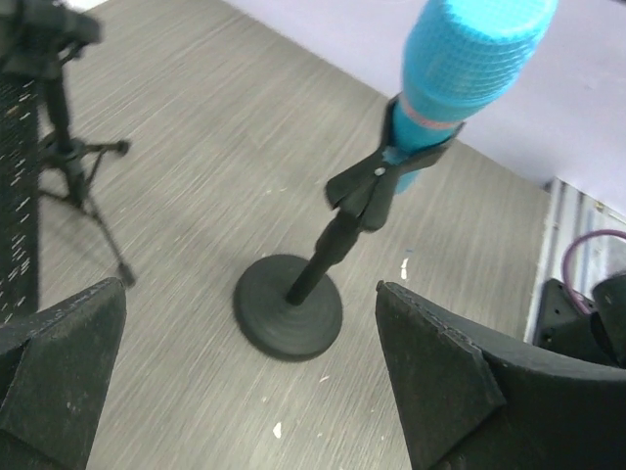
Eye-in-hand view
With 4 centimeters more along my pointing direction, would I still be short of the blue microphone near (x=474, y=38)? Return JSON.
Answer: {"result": true}
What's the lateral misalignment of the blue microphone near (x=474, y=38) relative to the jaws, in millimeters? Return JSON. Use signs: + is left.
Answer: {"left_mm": -74}
